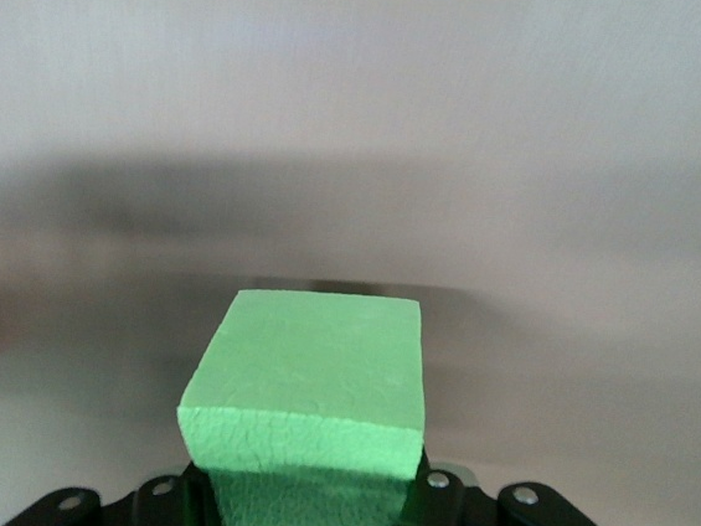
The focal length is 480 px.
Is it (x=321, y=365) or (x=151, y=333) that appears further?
(x=151, y=333)

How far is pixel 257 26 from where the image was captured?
0.160 metres

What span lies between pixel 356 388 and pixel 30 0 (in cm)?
17.9

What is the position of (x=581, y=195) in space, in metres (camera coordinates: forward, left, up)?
(0.161, -0.078, 0.023)

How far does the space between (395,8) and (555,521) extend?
5.84 inches

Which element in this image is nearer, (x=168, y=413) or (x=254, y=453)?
(x=254, y=453)

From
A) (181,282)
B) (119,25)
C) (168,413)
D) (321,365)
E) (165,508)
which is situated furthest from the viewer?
(168,413)

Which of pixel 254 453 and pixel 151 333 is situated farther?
pixel 151 333

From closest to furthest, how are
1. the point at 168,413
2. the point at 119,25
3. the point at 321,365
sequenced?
1. the point at 321,365
2. the point at 119,25
3. the point at 168,413

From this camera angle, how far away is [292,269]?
0.619 feet

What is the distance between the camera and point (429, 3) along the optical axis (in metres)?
0.151

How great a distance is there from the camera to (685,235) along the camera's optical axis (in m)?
0.159

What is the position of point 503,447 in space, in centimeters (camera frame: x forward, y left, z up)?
(19.8, -6.3, -7.6)

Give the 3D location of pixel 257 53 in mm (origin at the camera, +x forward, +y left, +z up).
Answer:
(163, 32, 72)

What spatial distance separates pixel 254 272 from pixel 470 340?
8.8 centimetres

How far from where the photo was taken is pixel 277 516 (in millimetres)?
126

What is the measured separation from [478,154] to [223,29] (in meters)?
0.096

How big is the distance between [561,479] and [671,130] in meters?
0.140

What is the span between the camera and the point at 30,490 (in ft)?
0.842

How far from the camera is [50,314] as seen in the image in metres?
0.216

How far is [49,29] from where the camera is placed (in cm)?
17.3

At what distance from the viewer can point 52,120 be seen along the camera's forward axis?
0.184 m

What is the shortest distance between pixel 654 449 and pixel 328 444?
0.473 feet
